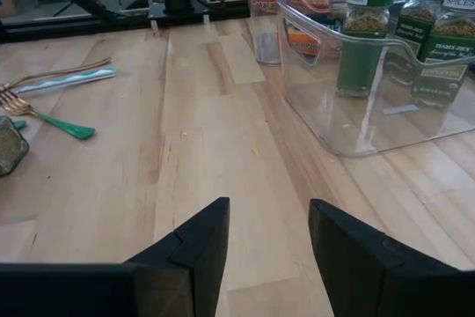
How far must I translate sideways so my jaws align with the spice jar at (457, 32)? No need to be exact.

Right by 17 centimeters

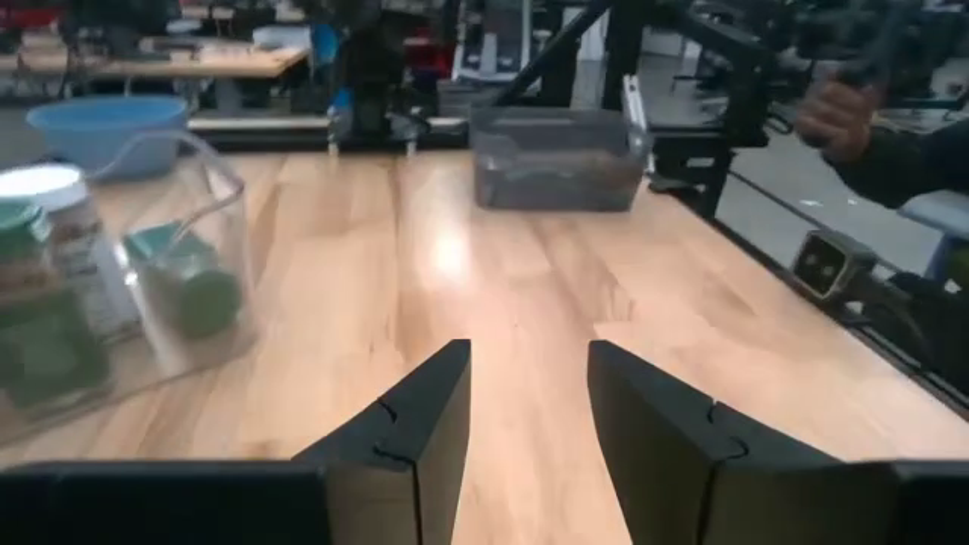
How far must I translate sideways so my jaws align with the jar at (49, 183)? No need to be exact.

Left by 25 centimeters

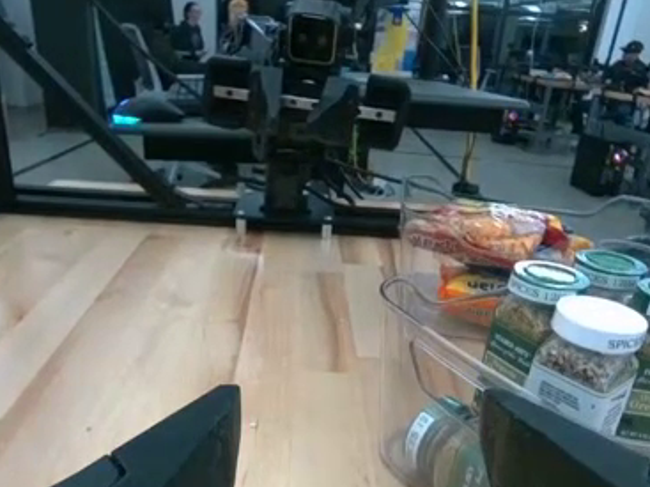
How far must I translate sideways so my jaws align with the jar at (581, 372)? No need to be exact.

Right by 12 centimeters

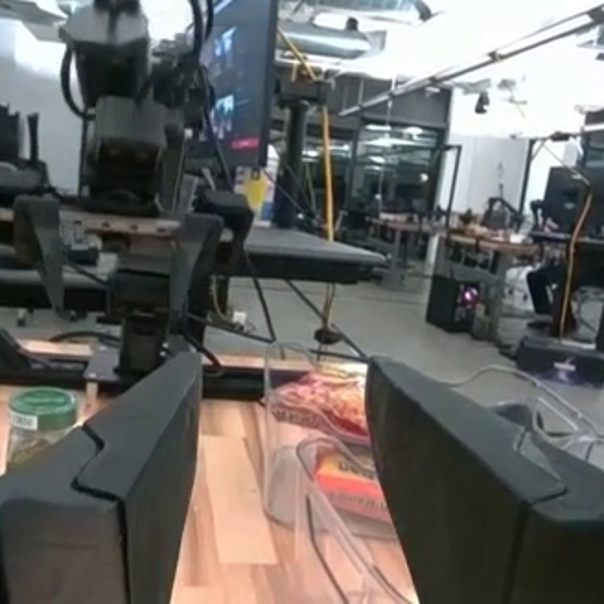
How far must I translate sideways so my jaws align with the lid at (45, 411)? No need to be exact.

Left by 13 centimeters

